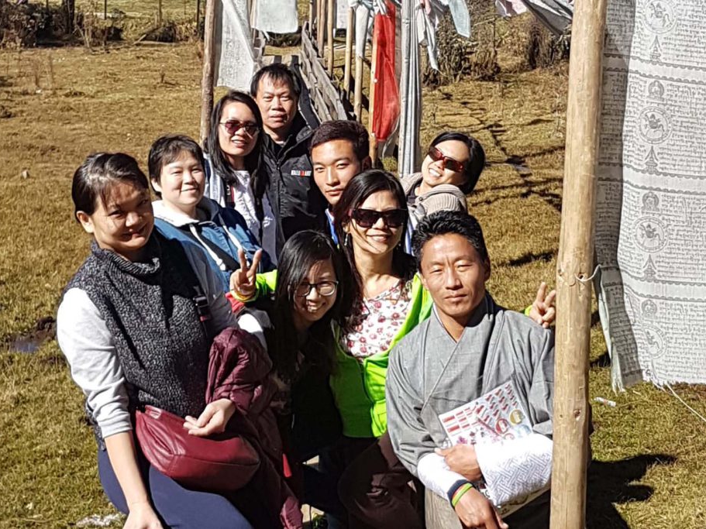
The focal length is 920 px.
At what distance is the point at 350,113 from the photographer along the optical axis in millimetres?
9500

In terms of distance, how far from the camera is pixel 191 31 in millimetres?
20385

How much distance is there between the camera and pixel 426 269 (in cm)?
256

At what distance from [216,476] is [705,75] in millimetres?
1617

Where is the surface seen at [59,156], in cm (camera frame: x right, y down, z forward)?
(-369, -136, 1155)

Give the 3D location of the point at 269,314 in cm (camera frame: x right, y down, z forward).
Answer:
(-27, 16, 295)

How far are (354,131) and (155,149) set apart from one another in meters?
0.73

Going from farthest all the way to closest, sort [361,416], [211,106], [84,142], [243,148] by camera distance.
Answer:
[84,142] > [211,106] > [243,148] > [361,416]

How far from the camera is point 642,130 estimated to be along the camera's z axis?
7.49ft

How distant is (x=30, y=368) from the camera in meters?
5.52

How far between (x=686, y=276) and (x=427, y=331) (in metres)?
0.70

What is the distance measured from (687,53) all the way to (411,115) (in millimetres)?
4316

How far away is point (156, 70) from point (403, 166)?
37.7 ft

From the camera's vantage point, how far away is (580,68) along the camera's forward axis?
2.19 m

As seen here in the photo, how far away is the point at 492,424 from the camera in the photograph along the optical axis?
2490 mm

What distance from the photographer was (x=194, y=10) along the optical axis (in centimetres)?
2254

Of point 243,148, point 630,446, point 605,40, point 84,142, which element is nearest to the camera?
point 605,40

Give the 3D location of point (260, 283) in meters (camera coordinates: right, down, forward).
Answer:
(-0.31, 0.06, 3.05)

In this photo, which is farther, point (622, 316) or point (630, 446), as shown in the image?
point (630, 446)

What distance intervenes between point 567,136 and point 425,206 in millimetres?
1353

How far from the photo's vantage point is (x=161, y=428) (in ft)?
7.92

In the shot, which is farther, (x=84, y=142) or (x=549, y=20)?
(x=84, y=142)
